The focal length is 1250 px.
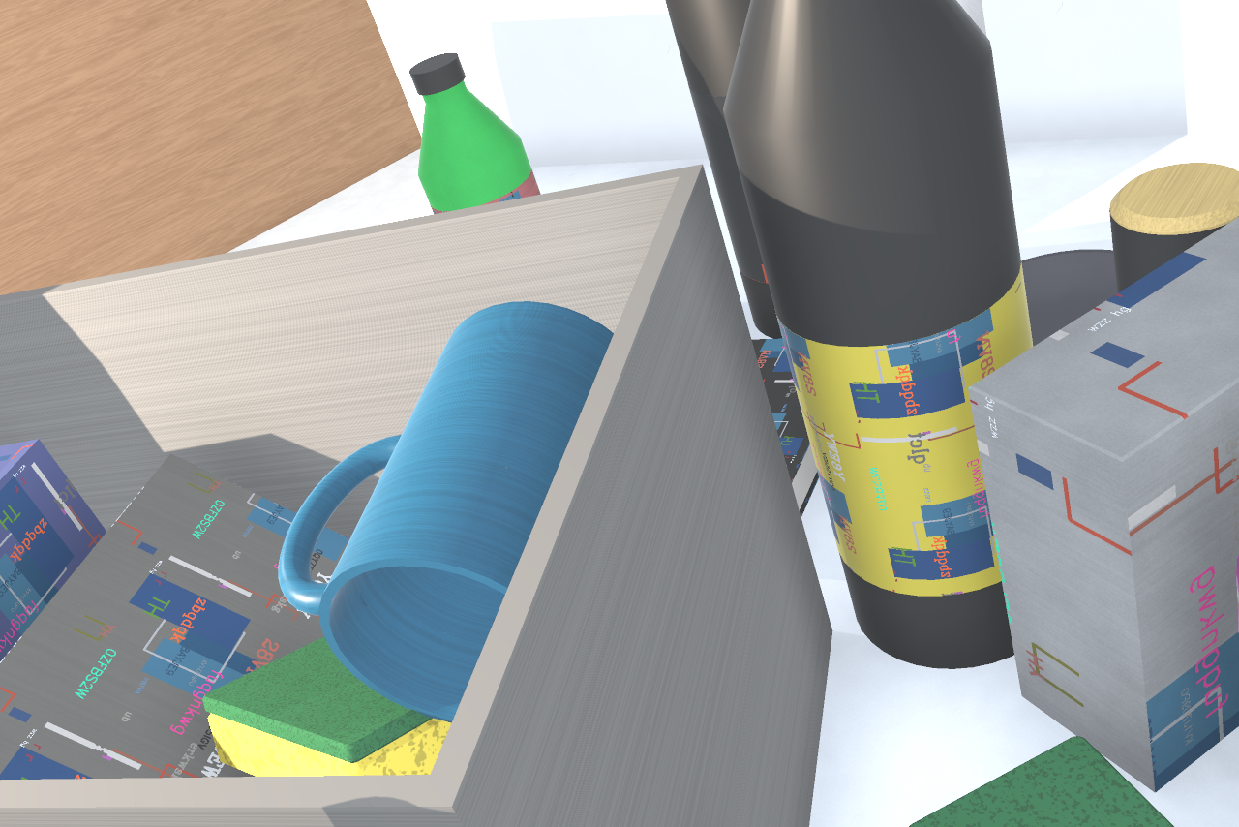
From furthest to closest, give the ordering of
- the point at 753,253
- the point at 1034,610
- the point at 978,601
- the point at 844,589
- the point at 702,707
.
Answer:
the point at 753,253 → the point at 844,589 → the point at 978,601 → the point at 1034,610 → the point at 702,707

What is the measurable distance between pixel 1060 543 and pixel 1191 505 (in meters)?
0.042

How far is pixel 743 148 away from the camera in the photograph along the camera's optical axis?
0.406 m

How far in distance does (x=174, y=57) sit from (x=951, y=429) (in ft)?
10.131

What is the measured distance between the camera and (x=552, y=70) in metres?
1.030

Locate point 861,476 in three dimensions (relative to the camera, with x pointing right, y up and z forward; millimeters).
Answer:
(89, -23, 458)

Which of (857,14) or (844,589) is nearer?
(857,14)

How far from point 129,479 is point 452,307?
0.655 feet

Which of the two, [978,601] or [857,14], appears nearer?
[857,14]

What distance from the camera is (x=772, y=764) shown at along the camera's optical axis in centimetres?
42.0

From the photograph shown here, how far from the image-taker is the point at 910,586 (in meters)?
0.480

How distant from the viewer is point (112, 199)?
3.134m

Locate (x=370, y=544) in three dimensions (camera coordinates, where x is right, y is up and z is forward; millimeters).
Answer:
(-68, -36, 339)

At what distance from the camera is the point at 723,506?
0.398 m

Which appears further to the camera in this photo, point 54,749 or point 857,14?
point 54,749

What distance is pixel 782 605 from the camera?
457 millimetres

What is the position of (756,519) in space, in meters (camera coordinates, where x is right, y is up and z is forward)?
(0.048, -0.037, 0.435)

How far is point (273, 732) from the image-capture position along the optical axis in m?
0.390

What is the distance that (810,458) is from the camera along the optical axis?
620 millimetres

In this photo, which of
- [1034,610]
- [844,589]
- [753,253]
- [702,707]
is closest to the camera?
[702,707]

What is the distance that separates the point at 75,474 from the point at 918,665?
1.257 ft

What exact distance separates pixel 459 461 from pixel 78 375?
0.261 meters

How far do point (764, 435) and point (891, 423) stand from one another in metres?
0.048
